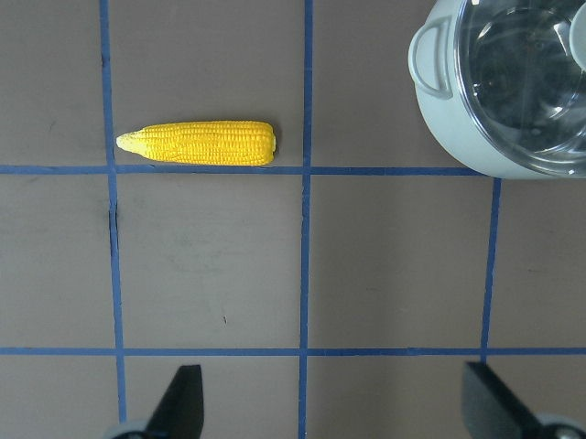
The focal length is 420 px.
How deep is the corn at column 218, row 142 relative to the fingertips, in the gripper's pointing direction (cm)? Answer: 33 cm
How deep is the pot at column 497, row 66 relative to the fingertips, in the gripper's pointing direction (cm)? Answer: 33 cm
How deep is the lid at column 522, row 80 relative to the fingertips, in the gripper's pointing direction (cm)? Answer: 33 cm
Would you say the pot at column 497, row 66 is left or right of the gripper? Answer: right
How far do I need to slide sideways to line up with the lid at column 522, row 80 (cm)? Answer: right 24 cm
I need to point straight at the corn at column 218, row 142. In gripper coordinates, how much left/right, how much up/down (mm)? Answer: left 99 mm / up 112 mm
